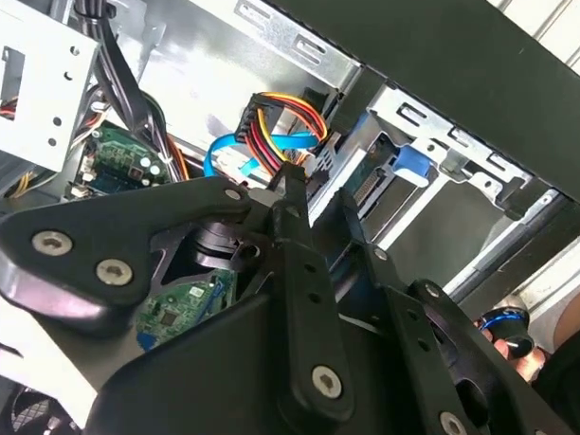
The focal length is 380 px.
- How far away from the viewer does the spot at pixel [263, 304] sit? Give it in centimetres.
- 8.2 cm, roughly.
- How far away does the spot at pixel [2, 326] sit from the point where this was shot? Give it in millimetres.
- It's 66 mm away.
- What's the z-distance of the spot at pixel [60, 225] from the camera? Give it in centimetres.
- I'd estimate 7.0 cm.
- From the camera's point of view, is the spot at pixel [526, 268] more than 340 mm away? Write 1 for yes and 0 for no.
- 0
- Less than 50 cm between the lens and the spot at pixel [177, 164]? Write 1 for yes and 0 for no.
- 1
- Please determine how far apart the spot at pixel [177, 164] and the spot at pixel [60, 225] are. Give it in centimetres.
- roughly 19.4 cm
